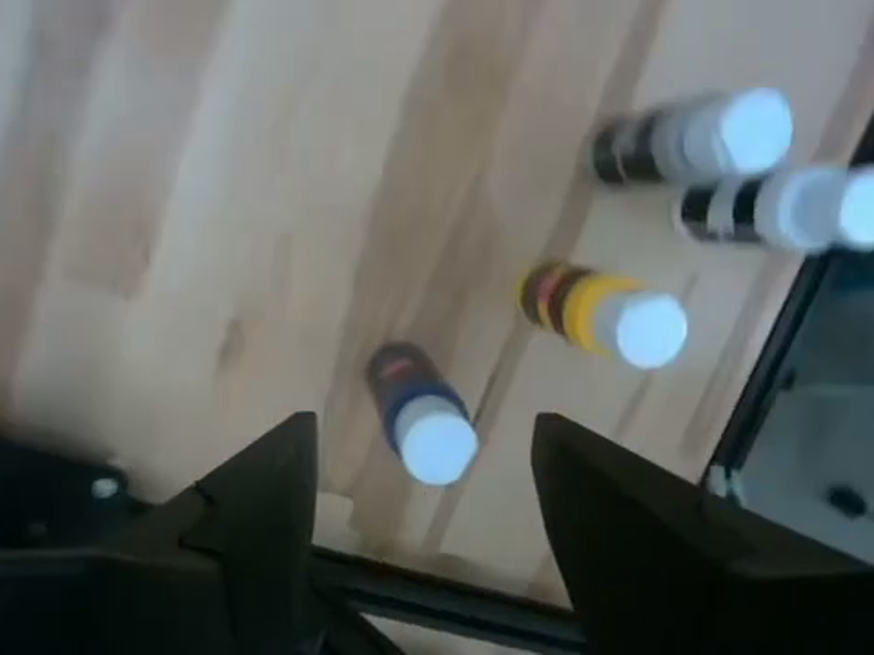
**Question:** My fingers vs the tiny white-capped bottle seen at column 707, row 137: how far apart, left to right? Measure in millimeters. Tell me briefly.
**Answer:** Something like 102 mm right.

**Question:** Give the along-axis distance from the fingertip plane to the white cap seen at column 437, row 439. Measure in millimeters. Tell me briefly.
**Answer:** 83 mm forward.

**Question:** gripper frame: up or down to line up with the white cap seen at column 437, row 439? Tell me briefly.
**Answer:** Move down.

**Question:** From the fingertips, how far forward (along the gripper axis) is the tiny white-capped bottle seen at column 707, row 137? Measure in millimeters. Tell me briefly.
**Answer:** About 120 mm along the axis.

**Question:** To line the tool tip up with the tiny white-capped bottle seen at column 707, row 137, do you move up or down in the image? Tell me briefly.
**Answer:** Direction: up.

